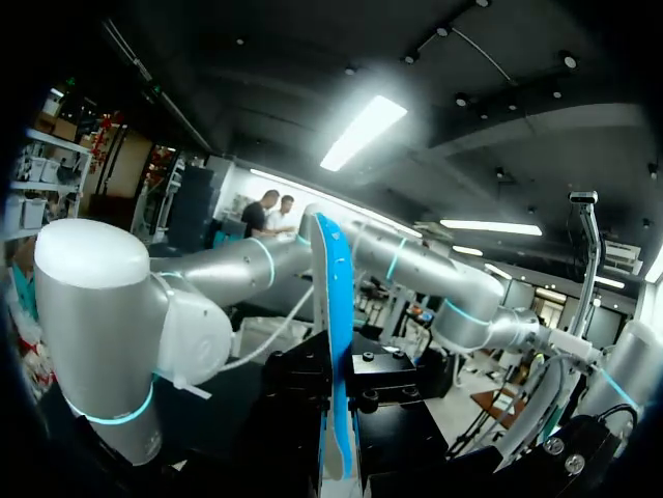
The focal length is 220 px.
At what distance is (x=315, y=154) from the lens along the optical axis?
3988mm

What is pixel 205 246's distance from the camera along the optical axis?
1.830m

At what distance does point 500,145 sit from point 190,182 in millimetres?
3401

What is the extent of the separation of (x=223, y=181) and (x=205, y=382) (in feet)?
15.099

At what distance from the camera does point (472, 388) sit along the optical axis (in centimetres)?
216.3

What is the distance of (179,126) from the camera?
117.95 inches

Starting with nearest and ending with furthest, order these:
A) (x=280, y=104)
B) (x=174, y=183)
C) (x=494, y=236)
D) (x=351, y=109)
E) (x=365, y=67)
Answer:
(x=365, y=67)
(x=351, y=109)
(x=280, y=104)
(x=174, y=183)
(x=494, y=236)

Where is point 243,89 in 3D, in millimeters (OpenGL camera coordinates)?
(-1413, 2490, -2386)

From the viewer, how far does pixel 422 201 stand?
14.313ft

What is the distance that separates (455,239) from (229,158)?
569.2 centimetres

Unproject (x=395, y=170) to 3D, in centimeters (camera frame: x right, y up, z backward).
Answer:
(100.9, 146.5, -354.2)

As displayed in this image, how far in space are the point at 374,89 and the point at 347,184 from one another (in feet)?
8.784

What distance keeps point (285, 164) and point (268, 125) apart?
1077mm

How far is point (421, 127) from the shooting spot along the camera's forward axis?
224.5 centimetres

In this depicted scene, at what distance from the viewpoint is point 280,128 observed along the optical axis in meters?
3.355

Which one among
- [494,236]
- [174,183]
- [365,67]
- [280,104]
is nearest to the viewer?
[365,67]

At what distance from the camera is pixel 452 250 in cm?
484.4

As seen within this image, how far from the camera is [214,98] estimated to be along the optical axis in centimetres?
265.2

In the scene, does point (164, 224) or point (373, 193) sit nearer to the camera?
point (164, 224)

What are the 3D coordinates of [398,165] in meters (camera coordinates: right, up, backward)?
(0.982, 1.436, -3.236)

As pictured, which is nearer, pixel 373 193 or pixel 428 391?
pixel 428 391

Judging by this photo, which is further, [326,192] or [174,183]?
[326,192]

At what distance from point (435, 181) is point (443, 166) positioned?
1.816ft
